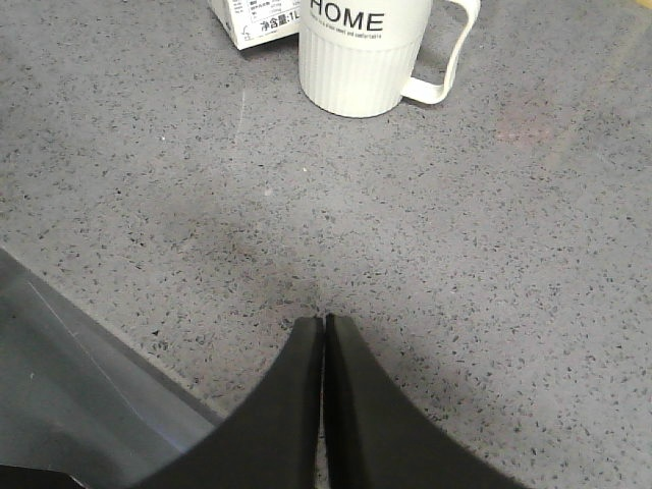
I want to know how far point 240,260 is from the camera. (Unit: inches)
about 10.4 in
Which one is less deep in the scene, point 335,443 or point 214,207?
point 335,443
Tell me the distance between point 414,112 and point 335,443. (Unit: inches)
about 11.4 in
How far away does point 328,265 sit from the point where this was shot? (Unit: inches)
about 10.5 in
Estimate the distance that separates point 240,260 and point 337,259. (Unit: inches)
about 2.0 in
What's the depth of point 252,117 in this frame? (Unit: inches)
about 13.0 in
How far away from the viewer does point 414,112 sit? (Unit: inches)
about 13.5 in
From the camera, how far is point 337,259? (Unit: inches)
about 10.6 in
